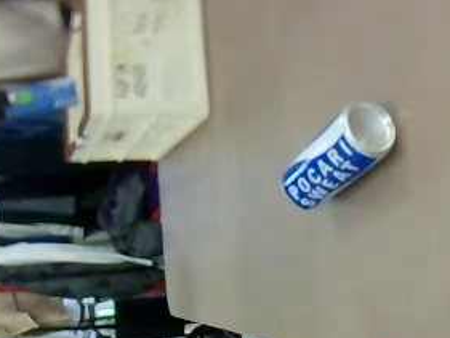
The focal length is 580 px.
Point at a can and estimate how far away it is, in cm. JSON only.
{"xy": [361, 136], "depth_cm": 49.7}
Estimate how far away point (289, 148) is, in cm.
68.7
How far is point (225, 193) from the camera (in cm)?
90.3
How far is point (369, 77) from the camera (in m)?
0.52
